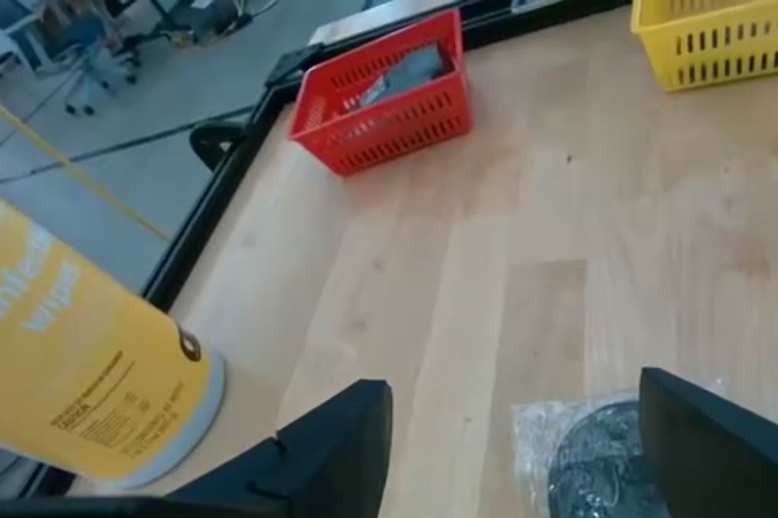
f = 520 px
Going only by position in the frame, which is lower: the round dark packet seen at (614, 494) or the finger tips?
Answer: the round dark packet seen at (614, 494)
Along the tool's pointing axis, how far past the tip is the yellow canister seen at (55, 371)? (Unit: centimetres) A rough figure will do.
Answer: 13 cm
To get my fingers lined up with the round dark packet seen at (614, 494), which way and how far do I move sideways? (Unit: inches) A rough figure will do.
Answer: 2 in right
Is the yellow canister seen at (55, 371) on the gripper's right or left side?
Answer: left
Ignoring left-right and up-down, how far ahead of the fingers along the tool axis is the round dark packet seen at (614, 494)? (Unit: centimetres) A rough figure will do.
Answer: 8 cm
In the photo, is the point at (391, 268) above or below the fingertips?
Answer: above
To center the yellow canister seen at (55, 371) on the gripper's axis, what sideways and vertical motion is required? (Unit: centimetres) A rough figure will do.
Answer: 22 cm left, then 7 cm down
